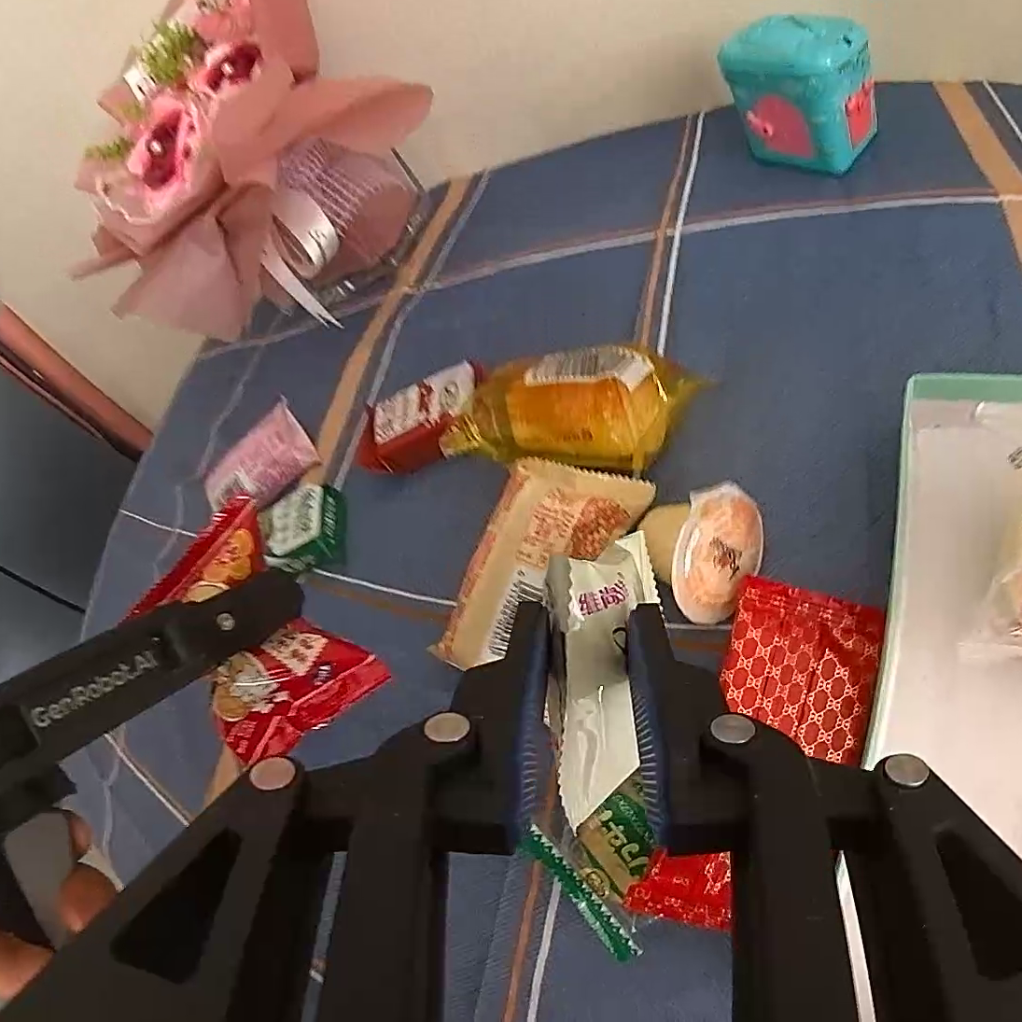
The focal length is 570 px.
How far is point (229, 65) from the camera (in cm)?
25.8
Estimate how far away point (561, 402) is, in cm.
23.5
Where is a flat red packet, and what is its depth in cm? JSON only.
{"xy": [805, 673], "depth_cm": 16.8}
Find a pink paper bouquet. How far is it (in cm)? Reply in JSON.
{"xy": [217, 136], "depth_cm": 23.4}
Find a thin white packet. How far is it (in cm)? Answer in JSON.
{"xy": [599, 706], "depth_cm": 11.7}
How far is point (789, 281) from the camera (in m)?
0.27
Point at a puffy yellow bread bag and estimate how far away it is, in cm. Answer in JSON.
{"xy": [581, 407], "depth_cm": 23.0}
